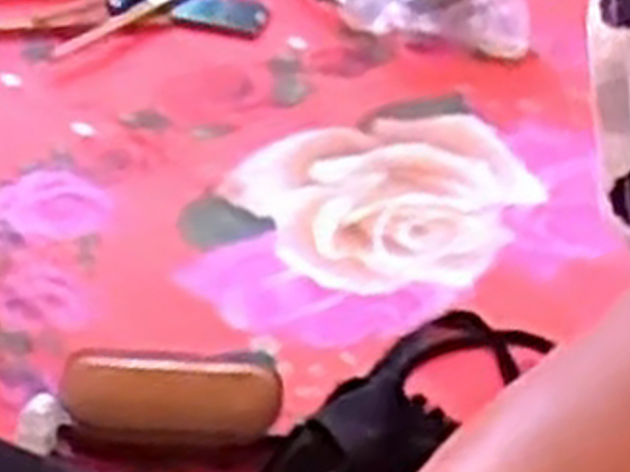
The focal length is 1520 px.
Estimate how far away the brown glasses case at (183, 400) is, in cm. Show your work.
Endpoints: (57, 398), (282, 398)
Real size ≈ 15.7 cm
Apparent size = 282 - 57 = 225 px
Depth = focal length · real size / apparent size = 1520 · 15.7 / 225 = 106.1 cm
